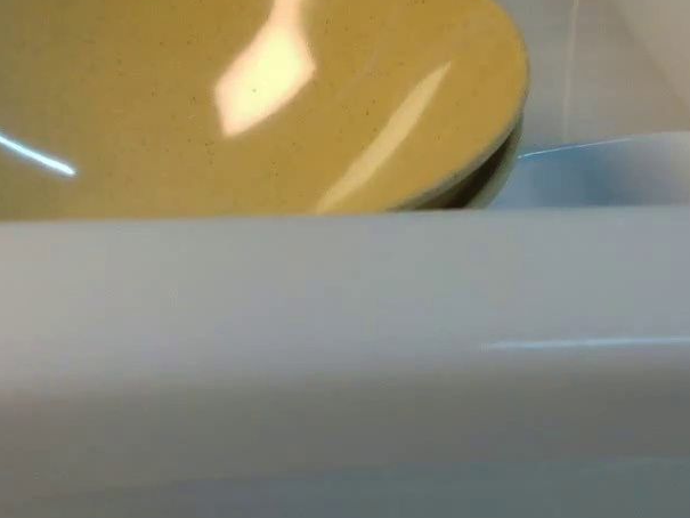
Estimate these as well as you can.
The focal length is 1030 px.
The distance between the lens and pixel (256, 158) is 38.6 cm.
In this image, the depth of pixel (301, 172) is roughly 37.6 cm.
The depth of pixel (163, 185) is 38.2 cm.
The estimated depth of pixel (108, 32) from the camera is 39.8 cm.
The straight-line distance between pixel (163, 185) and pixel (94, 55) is 5.7 cm.
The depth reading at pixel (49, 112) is 38.1 cm.
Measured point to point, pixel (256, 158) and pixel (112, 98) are 5.8 cm apart.
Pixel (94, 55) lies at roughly 39.4 cm from the camera.
